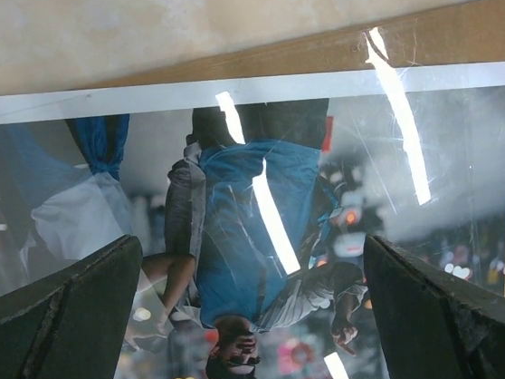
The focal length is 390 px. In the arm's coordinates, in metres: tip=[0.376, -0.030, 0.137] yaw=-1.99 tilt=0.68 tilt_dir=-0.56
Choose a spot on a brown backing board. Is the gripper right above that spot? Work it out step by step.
Brown backing board: pixel (456, 34)
Going straight down, the gripper lands at: (231, 184)
Error right in the picture ≈ 0.150 m
Error up in the picture ≈ 0.099 m
Picture right, in the arm's axes = (cos(yaw), sin(yaw)) = (cos(-1.99), sin(-1.99)) = (-0.407, -0.913)
Picture up, in the arm's axes = (-sin(yaw), cos(yaw)) = (0.913, -0.407)
Move = error right × picture right + error up × picture up = 0.150 × (-0.407, -0.913) + 0.099 × (0.913, -0.407) = (0.029, -0.177) m
New position = tip + move = (0.376, -0.030) + (0.029, -0.177) = (0.405, -0.207) m
Length of the move = √(0.029² + (-0.177)²) = 0.179 m
Lined up (within 0.02 m)? 0.179 ≥ 0.02, so no
